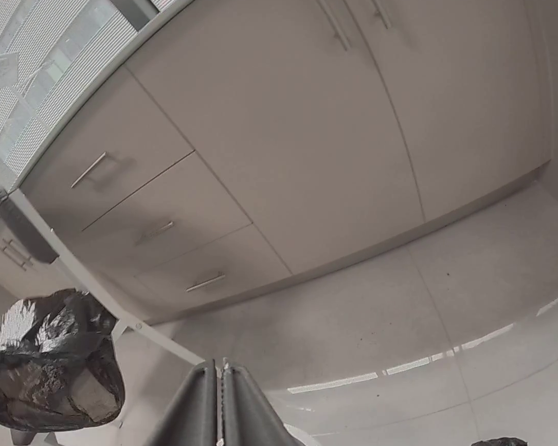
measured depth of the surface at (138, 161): 50.1 centimetres
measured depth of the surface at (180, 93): 42.7 centimetres
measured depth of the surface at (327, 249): 68.8 centimetres
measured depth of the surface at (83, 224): 59.7 centimetres
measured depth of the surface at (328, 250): 69.1 centimetres
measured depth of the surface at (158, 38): 36.3 centimetres
